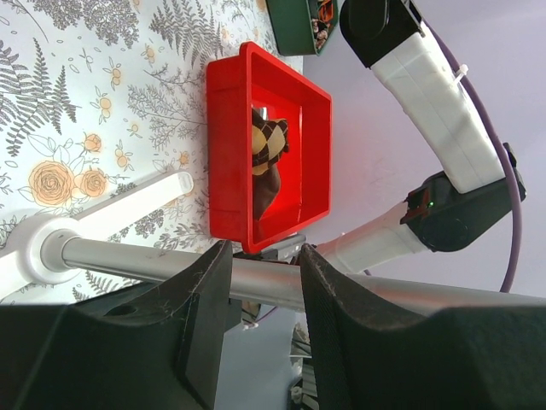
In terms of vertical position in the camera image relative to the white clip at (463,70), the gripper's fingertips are further down.
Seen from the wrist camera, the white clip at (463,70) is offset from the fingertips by 19.7 cm to the right.
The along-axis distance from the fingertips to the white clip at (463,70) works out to 23.7 cm.
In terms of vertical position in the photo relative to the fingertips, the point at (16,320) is further down.
